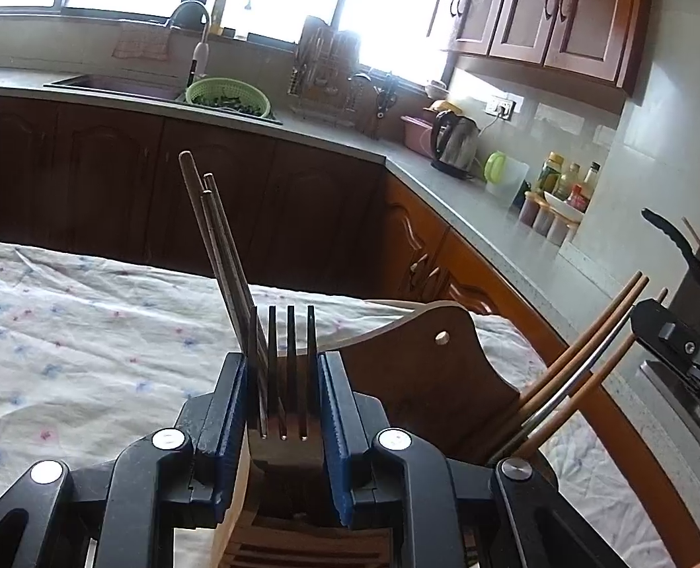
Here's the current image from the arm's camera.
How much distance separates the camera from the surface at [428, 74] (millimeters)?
The camera is 1884 mm from the surface at [428, 74].

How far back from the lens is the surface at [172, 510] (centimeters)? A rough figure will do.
Close to 6 cm.

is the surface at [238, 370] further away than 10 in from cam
No

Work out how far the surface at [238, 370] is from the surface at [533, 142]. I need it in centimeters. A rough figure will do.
approx 157 cm

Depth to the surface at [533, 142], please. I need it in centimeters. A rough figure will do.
Its depth is about 138 cm.

